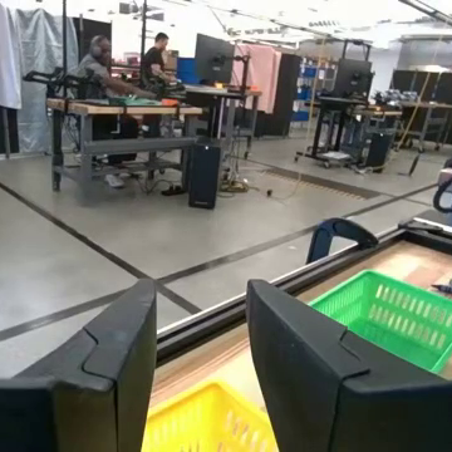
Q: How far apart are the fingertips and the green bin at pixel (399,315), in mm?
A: approx. 412 millimeters
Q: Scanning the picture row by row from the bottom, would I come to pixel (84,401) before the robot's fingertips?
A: yes
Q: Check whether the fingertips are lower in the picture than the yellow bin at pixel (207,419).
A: no
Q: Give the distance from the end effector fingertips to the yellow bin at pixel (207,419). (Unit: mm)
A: approx. 185 millimeters
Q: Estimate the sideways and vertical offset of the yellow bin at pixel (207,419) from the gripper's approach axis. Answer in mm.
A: right 14 millimeters, down 150 millimeters
